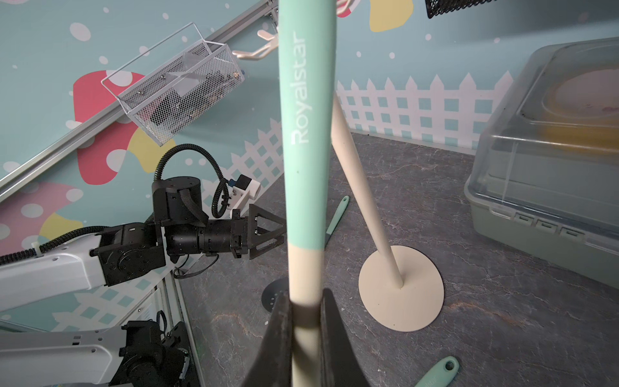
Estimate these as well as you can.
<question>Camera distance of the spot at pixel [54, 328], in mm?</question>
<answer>573 mm</answer>
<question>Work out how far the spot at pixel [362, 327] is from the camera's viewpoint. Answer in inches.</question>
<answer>14.7 in</answer>
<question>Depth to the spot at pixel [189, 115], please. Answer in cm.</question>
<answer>50.0 cm</answer>
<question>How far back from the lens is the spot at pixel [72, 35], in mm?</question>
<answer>456 mm</answer>
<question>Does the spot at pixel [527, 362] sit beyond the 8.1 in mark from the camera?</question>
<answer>yes</answer>
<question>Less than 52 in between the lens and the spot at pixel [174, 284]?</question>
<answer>yes</answer>
